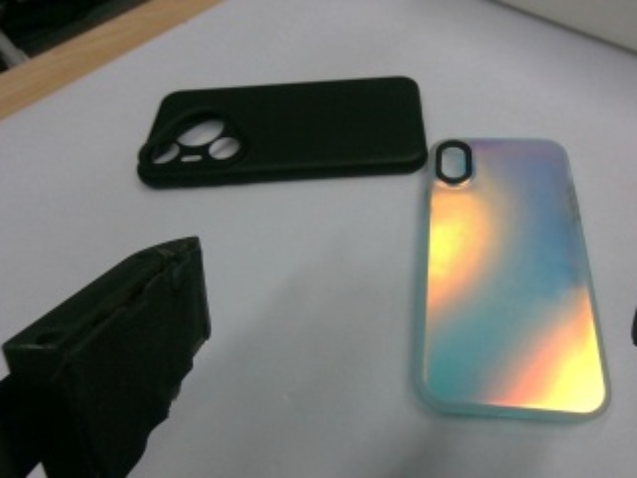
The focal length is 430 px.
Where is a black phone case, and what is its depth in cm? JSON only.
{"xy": [287, 128], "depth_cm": 25.2}
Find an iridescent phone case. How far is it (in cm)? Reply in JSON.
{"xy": [508, 277], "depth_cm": 19.9}
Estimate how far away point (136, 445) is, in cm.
6.6
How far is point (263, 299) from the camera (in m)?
0.204
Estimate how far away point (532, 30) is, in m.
0.312
